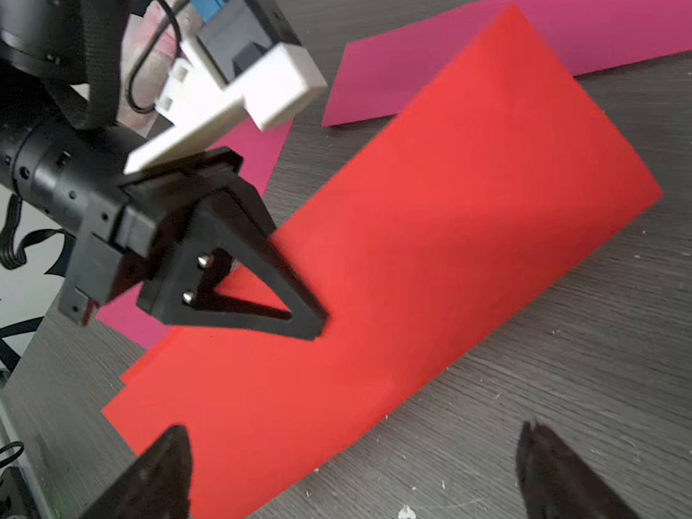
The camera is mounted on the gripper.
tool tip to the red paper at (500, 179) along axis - 105 millimeters
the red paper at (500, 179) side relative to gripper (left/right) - Right
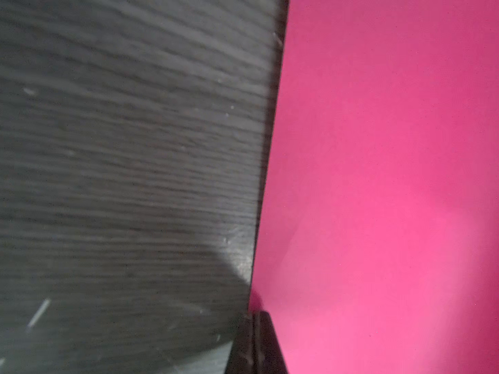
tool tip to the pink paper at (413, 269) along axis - 22 millimeters
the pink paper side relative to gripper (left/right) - Right
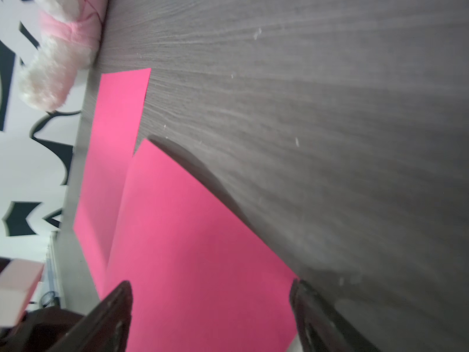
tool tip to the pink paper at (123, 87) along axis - 243 millimeters
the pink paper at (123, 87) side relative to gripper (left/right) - Left
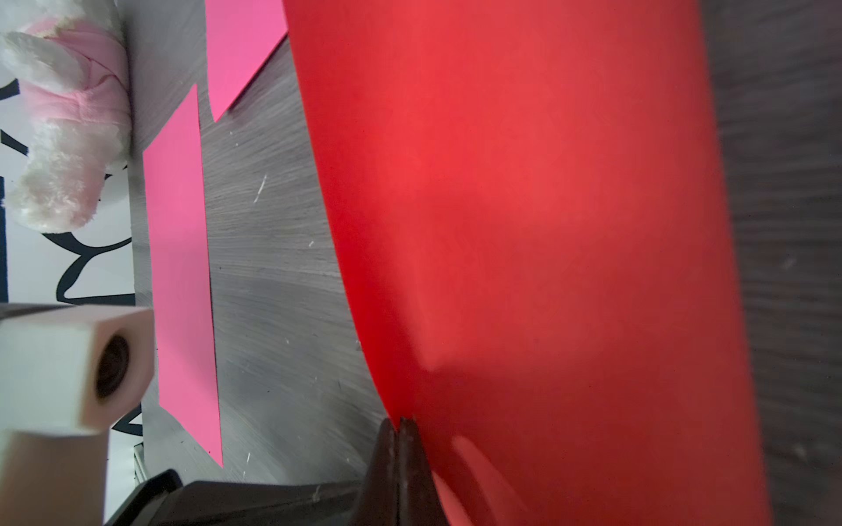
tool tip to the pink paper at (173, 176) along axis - 226 millimeters
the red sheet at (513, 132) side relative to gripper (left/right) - Right
